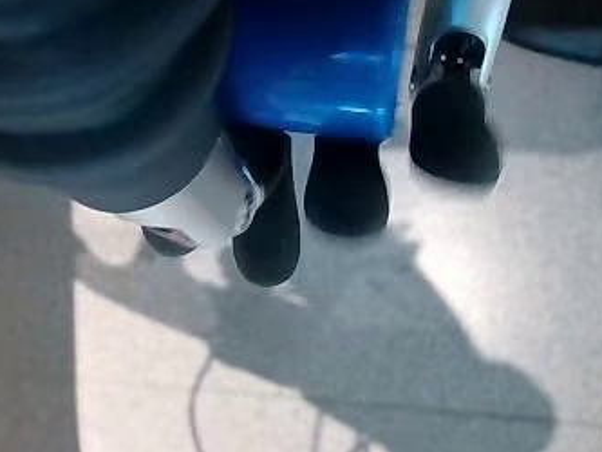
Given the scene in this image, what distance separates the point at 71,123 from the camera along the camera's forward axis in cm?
6.9

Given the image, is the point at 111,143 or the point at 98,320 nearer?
the point at 111,143

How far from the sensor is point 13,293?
0.550 metres

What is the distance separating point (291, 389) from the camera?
1.728ft

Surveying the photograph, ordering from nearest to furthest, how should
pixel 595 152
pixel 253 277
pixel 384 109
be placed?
pixel 384 109
pixel 253 277
pixel 595 152

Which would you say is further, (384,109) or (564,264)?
(564,264)

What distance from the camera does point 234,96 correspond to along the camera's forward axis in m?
0.094

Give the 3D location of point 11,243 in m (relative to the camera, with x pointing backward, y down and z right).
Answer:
(-0.544, 0.016, -0.281)

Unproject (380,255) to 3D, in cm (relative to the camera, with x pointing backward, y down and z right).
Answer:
(-50.8, 2.6, 7.0)

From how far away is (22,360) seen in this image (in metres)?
0.556

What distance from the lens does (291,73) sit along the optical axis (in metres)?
0.092

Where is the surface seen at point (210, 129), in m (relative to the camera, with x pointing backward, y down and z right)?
(-0.087, -0.015, -0.014)

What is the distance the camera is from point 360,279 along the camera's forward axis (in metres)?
0.512

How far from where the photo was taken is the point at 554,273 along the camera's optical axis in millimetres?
494

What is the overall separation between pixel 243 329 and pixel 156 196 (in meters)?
0.453

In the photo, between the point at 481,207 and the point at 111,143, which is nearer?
the point at 111,143

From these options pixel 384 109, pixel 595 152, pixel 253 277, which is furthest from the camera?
pixel 595 152

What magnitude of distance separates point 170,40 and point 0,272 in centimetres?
55.9

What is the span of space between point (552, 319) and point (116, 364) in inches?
15.67

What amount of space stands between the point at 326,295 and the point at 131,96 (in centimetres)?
45.6

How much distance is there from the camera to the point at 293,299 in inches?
20.45

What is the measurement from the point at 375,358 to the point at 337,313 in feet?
0.173

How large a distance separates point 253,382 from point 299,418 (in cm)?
5.3
